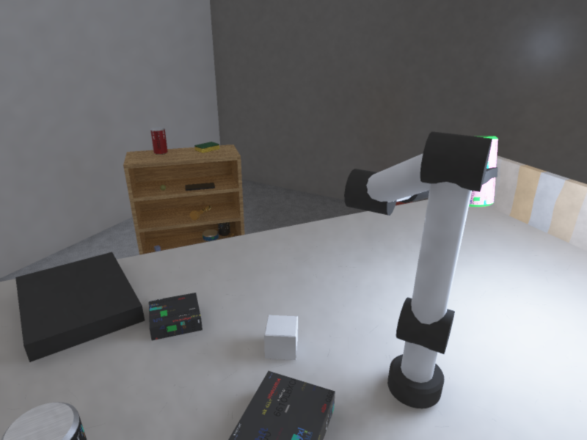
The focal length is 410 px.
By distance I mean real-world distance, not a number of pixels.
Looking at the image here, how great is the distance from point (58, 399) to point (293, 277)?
444 millimetres

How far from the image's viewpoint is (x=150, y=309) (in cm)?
69.3

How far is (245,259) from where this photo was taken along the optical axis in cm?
89.6

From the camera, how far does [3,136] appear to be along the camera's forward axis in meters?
2.308

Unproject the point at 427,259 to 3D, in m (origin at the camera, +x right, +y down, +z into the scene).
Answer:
(0.156, 0.046, 0.473)

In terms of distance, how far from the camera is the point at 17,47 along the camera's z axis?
227.9 cm

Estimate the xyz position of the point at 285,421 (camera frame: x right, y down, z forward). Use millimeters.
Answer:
(-9, 243, 489)

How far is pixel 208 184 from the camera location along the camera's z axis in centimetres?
203.3

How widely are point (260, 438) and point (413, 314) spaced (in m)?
0.236

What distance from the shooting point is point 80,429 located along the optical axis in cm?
39.5

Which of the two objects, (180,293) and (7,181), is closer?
(180,293)

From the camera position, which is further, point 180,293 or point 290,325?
point 180,293

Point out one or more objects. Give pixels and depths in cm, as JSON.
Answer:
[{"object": "box", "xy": [174, 316], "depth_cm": 67.8}, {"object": "block", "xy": [281, 337], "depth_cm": 60.8}]

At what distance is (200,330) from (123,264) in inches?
11.73

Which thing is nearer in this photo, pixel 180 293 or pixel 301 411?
pixel 301 411

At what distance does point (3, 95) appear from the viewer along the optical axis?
2.265m

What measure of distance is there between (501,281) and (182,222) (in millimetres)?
1551

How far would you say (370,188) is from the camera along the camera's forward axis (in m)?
0.538
